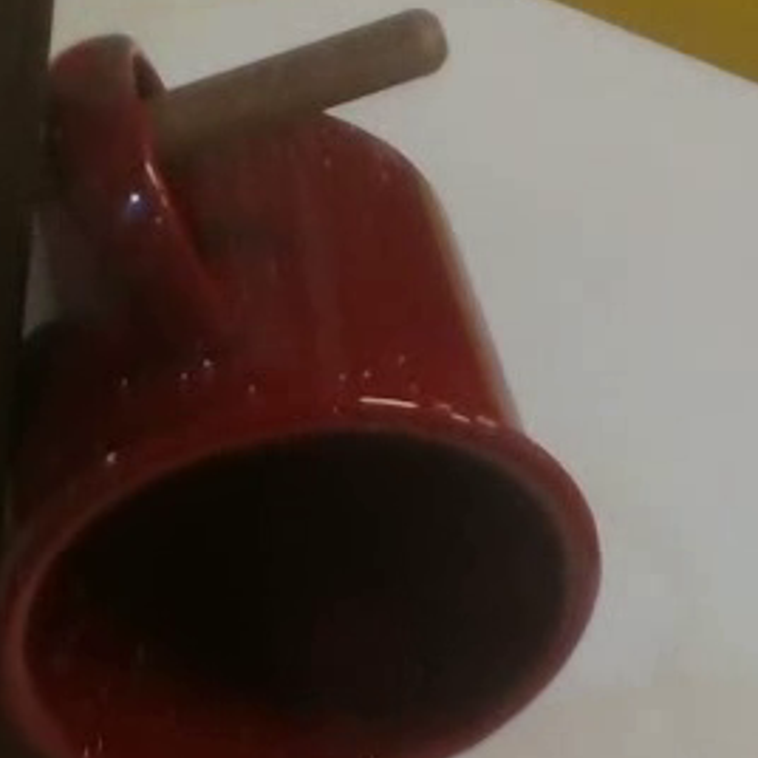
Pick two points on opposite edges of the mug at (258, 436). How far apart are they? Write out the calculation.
Actual span ≈ 8.5 cm
Endpoints: (22, 410), (565, 470)
Apparent span = √((565 − 22)² + (470 − 410)²) = 546 px
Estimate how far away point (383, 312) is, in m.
0.26
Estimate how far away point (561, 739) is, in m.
0.38
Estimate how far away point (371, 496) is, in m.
0.34
